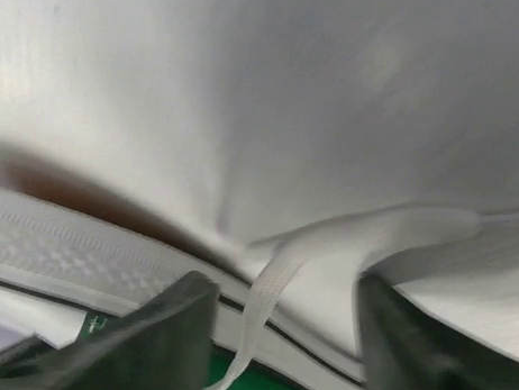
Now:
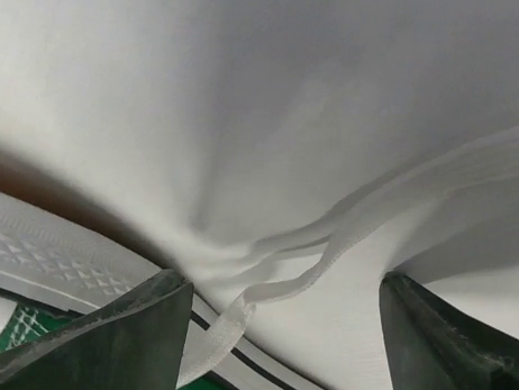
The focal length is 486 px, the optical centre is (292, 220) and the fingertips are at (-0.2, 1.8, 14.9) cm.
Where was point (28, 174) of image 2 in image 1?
[88, 189]
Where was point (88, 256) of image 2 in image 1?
[148, 265]
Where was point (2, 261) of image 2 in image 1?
[69, 274]
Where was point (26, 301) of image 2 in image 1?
[94, 312]
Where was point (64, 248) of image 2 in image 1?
[125, 259]
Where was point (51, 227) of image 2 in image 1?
[112, 239]
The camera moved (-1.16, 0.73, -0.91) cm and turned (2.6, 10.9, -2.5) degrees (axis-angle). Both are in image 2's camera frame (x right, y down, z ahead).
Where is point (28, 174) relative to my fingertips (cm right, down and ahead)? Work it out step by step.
Same point in image 1: (88, 189)
Lens distortion: small
With the camera's turn undone = (88, 189) rotated by (-2.6, -10.9, 2.5) degrees = (-30, 197)
Disparity in x = -30 − 28 = -58 px
Pixels from centre = -30 − 292 = -322 px
Depth = (focal length × move right − pixels from centre × move ahead) ÷ disparity = (486 × (-1.16) − (-322) × (-0.91)) ÷ (-58) = (-563.76 − 293.02) ÷ (-58) = -856.78 ÷ (-58) = 14.8 cm
Right of the camera = (x − centre x) × depth ÷ focal length = (28 − 292) × 14.8 ÷ 486 = -8.0 cm
Down from the camera = (y − centre y) × depth ÷ focal length = (174 − 220) × 14.8 ÷ 486 = -1.4 cm
Offset = (right, down, depth) − fingertips = (-8.0, -1.4, 14.8) − (-0.2, 1.8, 14.9) = (-7.8, -3.2, -0.1) cm
If I closed now, would that point be between the fingertips? no
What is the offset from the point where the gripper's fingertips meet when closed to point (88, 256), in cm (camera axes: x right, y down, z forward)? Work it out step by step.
Same point in image 1: (148, 265)
Lens distortion: small
With the camera's turn undone = (148, 265) rotated by (-2.6, -10.9, 2.5) degrees = (36, 283)
Disparity in x = 36 − 88 = -52 px
Pixels from centre = 36 − 292 = -256 px
Depth = (focal length × move right − pixels from centre × move ahead) ÷ disparity = (486 × (-1.16) − (-256) × (-0.91)) ÷ (-52) = (-563.76 − 232.96) ÷ (-52) = -796.72 ÷ (-52) = 15.3 cm
Right of the camera = (x − centre x) × depth ÷ focal length = (88 − 292) × 15.3 ÷ 486 = -6.4 cm
Down from the camera = (y − centre y) × depth ÷ focal length = (256 − 220) × 15.3 ÷ 486 = 1.1 cm
Offset = (right, down, depth) − fingertips = (-6.4, 1.1, 15.3) − (-0.2, 1.8, 14.9) = (-6.2, -0.7, 0.4) cm
If I closed now, would that point be between the fingertips? no
